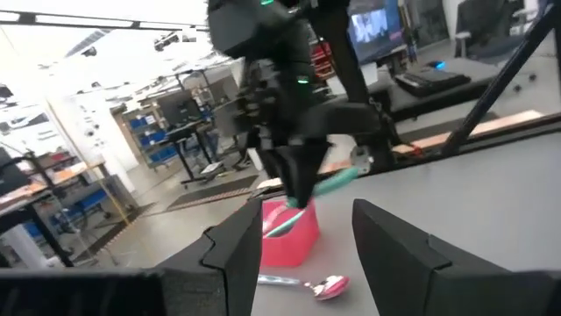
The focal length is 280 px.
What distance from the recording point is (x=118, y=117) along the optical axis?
4869 millimetres

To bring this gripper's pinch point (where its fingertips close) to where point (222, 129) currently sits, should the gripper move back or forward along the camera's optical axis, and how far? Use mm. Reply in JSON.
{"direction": "forward", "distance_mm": 173}

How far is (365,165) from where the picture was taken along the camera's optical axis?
2.338ft

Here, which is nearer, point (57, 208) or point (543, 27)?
point (543, 27)

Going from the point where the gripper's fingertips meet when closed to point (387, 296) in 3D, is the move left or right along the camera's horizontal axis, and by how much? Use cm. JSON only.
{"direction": "right", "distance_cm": 1.9}

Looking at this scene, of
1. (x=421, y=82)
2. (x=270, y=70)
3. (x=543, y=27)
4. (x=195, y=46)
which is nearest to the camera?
(x=270, y=70)

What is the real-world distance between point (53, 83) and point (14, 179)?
8.024 ft

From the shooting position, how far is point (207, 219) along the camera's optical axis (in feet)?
10.432

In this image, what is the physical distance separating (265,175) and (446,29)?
339.9 centimetres

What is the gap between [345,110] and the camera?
23.9cm

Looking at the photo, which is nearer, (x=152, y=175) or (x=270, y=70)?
(x=270, y=70)

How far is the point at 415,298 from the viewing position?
6.6 cm

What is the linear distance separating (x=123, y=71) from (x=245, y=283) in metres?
5.650

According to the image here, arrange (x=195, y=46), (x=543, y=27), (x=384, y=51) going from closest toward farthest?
1. (x=543, y=27)
2. (x=384, y=51)
3. (x=195, y=46)

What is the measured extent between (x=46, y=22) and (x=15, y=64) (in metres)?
2.077

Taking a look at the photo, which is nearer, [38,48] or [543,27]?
[543,27]

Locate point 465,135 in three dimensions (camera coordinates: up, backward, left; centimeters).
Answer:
(5.3, -59.9, -38.9)

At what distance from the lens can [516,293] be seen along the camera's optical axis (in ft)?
0.135

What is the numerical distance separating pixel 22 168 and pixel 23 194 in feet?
0.867

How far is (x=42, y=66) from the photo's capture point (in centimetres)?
421.1

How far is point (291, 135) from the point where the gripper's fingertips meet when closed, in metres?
0.196

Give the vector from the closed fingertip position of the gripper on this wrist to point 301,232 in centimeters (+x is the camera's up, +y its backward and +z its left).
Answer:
(-10.4, -38.0, -2.3)

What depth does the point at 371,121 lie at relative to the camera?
0.832 feet

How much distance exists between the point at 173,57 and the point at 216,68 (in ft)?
2.512

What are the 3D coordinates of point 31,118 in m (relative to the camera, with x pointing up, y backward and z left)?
(0.627, -4.140, 3.701)

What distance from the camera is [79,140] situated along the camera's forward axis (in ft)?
14.988

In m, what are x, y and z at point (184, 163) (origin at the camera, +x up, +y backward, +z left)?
(-0.050, -4.652, 1.615)
